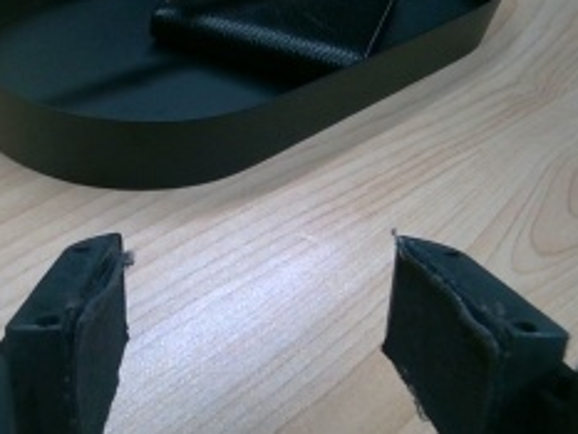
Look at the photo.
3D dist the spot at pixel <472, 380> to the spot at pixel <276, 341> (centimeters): 9
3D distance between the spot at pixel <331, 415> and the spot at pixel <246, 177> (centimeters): 9
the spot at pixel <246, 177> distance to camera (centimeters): 20
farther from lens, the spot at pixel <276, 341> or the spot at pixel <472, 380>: spot at pixel <276, 341>
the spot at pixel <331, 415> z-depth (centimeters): 15
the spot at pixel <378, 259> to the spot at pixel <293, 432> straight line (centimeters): 7
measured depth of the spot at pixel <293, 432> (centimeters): 14
